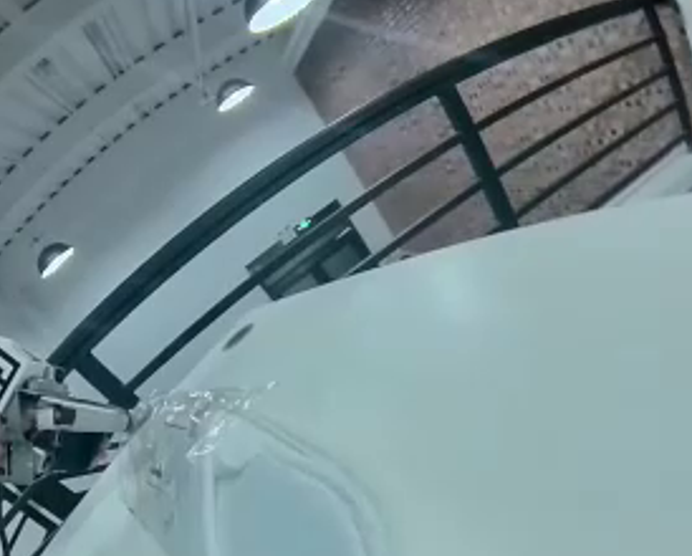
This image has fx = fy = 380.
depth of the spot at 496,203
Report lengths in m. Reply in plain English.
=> From the lens, the spot at 496,203 is about 1.37 meters away.
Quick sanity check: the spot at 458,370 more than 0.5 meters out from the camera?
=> No
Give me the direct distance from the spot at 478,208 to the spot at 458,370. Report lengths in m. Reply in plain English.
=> Straight-line distance, the spot at 478,208 to the spot at 458,370: 4.23 meters.
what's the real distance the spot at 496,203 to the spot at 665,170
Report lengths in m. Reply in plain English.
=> distance from the spot at 496,203 to the spot at 665,170 is roughly 1.17 meters
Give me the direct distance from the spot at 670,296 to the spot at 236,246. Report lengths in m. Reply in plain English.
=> The straight-line distance between the spot at 670,296 and the spot at 236,246 is 6.15 meters.
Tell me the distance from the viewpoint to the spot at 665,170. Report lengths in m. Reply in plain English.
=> The picture puts the spot at 665,170 at a depth of 1.67 meters.
